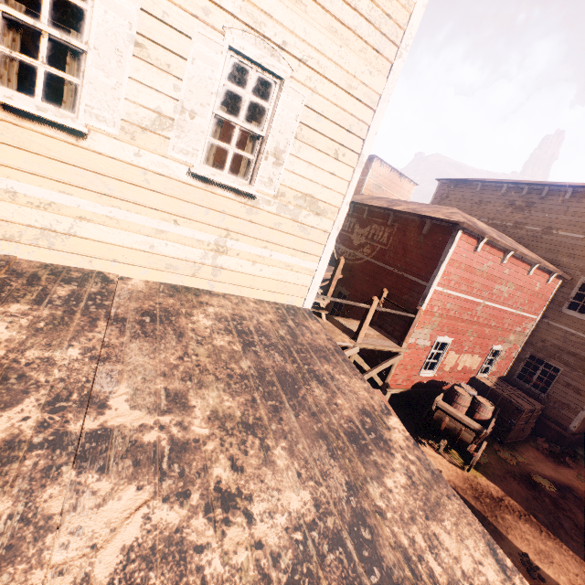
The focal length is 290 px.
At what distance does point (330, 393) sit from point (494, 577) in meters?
1.82

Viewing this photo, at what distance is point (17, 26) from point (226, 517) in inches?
184

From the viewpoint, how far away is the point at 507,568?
7.29 feet

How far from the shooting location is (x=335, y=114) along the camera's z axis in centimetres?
422

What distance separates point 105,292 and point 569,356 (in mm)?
17354

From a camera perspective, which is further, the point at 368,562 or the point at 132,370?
the point at 132,370

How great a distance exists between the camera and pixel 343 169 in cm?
460

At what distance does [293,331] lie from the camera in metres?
4.29

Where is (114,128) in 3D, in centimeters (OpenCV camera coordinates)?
(-197, -182, 324)

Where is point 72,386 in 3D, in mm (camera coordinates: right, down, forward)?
(-1632, 696, 2172)

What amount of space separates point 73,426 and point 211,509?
3.45 ft

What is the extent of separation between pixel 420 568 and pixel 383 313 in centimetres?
957

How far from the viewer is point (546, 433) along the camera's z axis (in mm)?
13117

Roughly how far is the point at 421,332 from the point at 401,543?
9.05m

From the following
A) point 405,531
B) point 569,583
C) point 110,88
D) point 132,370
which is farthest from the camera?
point 569,583

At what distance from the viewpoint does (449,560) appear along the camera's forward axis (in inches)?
82.4

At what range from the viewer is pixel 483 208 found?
56.2ft

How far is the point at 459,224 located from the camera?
8.91 meters

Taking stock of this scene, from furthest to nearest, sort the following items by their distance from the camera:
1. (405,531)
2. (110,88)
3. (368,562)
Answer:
(110,88) > (405,531) > (368,562)

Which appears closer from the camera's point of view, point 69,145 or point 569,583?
point 69,145

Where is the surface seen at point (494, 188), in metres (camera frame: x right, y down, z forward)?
(11.57, -5.96, 16.80)

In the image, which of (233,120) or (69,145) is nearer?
(69,145)

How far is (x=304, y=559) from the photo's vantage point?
1.75 meters
